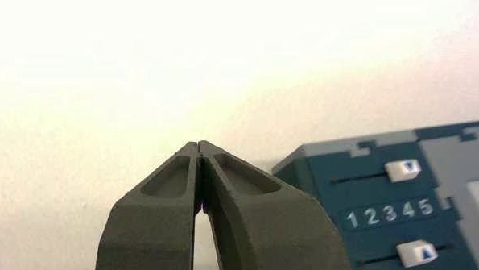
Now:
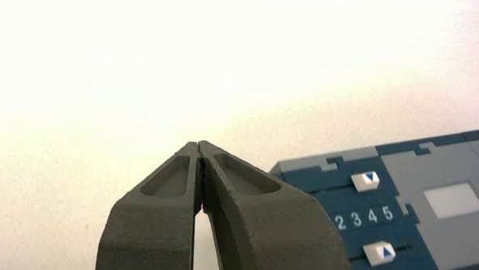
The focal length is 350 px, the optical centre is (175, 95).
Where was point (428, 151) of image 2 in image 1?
[475, 137]
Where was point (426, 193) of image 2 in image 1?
[470, 185]
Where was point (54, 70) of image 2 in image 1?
[51, 33]
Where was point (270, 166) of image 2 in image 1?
[291, 150]
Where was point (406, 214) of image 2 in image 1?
[446, 209]
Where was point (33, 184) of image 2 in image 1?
[27, 160]
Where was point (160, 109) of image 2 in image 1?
[168, 79]
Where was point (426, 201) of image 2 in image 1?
[470, 195]
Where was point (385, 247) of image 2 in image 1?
[424, 247]
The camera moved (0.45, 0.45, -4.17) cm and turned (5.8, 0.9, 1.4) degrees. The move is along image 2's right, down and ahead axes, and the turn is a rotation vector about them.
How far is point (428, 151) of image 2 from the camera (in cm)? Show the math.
Match in image 1: (475, 137)
Lens distortion: too large to triangulate
Depth ≈ 32.1 cm
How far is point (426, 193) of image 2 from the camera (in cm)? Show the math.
Match in image 1: (470, 185)
Lens distortion: small
Without the rotation = (470, 185) rotated by (-5.8, -0.9, -1.4) degrees = (472, 215)
Parallax in x = 472 - 426 = 46 px
Pixels from centre = 472 - 175 = 297 px
Depth = (focal length · move right - pixels from centre · move ahead) / parallax = (350 · 0.45 - 297 · (-4.17)) / 46 = (157.5 - (-1238.49)) / 46 = 1395.99 / 46 = 30.3 cm
